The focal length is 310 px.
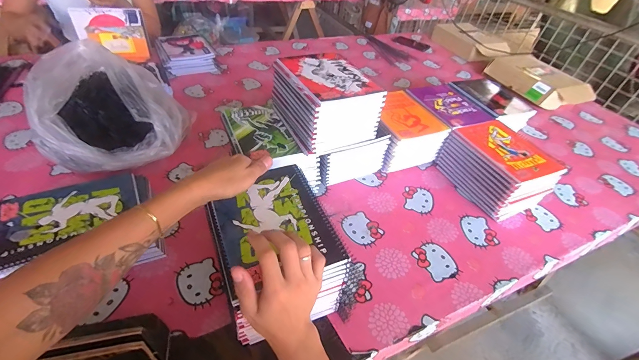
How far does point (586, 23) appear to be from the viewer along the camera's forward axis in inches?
51.21

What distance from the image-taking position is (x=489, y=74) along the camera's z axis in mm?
1269

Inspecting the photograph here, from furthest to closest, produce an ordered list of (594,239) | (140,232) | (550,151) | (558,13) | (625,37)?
(558,13) → (625,37) → (550,151) → (594,239) → (140,232)

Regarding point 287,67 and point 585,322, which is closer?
point 287,67

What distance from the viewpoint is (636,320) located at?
4.070 ft

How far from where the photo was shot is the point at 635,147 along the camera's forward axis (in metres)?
1.019

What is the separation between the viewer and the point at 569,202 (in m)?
0.774

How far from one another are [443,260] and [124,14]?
1188mm

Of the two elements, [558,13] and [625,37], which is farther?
[558,13]

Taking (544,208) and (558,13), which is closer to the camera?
(544,208)

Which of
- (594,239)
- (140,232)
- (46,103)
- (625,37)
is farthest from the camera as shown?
(625,37)

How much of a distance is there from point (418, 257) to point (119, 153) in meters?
0.634

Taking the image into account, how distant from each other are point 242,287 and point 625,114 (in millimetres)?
1594

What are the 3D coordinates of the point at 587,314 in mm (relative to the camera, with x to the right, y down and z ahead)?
(1206, 605, 1383)

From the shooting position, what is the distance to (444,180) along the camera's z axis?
2.574 ft

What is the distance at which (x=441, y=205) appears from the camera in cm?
71.4

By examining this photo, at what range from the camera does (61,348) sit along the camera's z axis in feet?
1.092

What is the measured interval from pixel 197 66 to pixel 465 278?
1015mm

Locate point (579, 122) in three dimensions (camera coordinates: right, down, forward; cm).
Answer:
(93.2, -20.7, 110.3)

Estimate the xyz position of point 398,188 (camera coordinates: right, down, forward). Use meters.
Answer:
(0.190, 0.020, 0.738)

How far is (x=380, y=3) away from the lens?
7.343 ft

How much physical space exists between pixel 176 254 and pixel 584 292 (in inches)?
68.36

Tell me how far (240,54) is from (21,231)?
935 millimetres
